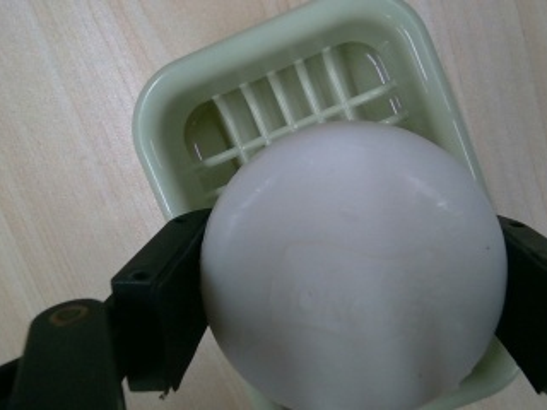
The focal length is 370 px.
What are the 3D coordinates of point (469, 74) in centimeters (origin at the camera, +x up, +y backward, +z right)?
(4.5, -12.2, 6.8)

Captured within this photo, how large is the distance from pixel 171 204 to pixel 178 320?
0.04 m

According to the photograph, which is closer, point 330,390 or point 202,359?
point 330,390

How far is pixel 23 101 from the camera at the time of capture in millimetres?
139

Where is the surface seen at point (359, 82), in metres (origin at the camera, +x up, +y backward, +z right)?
(0.035, -0.106, 0.025)

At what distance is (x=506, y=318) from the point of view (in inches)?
3.02

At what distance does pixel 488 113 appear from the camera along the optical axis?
0.404 ft

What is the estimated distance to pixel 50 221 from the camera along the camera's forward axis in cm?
14.3

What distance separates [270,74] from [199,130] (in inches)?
1.18

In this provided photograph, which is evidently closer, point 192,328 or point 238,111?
point 192,328

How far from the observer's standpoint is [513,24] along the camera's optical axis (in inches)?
4.68

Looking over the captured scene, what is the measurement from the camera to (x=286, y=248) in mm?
68

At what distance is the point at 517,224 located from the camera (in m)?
0.08

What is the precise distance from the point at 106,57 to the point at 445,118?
114mm

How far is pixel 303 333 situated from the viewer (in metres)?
0.07

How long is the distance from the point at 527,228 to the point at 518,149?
0.06 m

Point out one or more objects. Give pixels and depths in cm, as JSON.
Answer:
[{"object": "pale green slatted dish", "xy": [286, 70], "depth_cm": 10.6}]

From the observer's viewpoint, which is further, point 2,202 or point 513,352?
point 2,202
